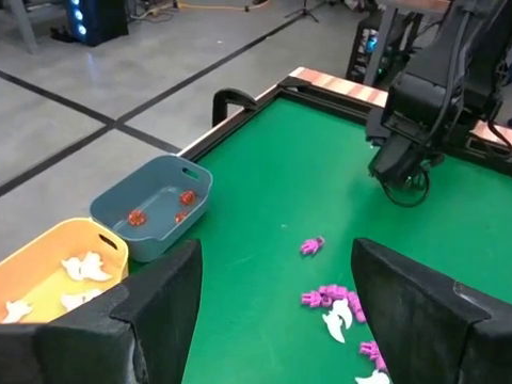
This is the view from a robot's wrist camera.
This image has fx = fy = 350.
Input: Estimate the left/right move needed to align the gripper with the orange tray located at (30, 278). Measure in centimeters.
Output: Left by 25 cm.
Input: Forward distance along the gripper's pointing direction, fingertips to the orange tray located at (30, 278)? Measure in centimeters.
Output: 22 cm.
